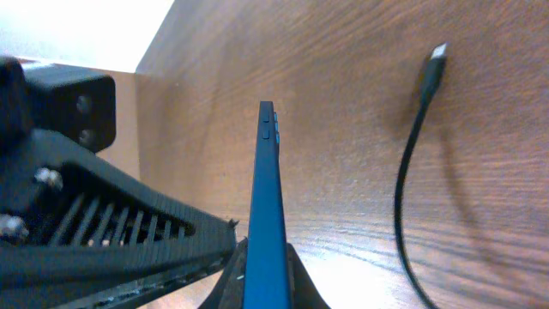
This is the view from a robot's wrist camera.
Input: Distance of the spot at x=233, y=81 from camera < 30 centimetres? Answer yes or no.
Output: no
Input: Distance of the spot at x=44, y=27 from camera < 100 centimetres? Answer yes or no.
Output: yes
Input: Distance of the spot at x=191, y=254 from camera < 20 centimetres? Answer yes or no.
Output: yes
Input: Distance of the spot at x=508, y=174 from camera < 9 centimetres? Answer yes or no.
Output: no
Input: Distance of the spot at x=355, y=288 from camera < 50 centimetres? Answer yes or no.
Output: yes
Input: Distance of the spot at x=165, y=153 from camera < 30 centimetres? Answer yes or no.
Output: no
